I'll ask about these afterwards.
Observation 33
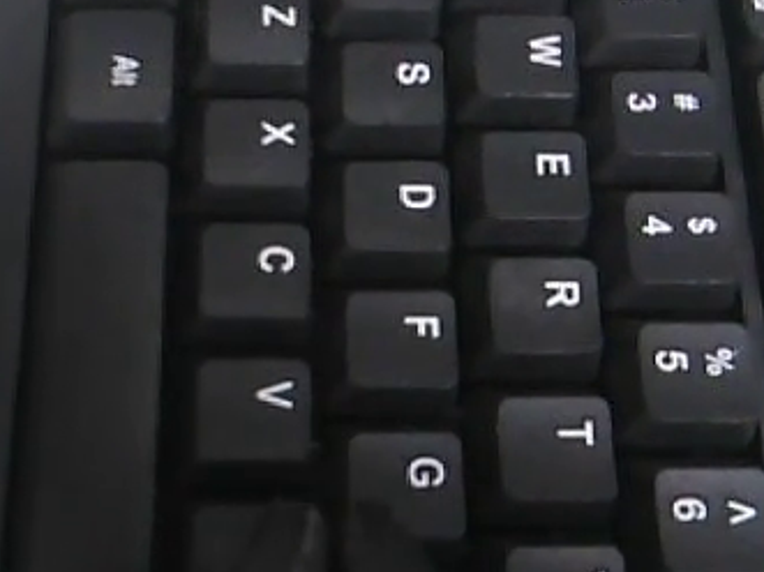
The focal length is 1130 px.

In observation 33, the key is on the left.
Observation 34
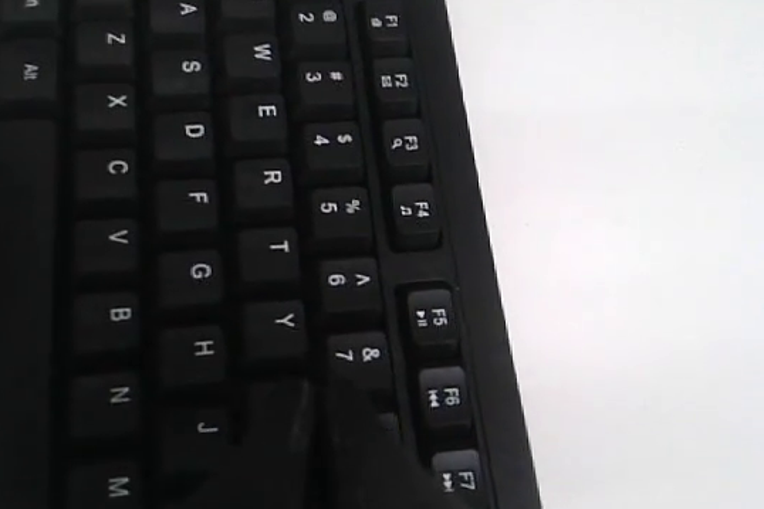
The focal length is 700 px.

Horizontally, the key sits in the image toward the left.
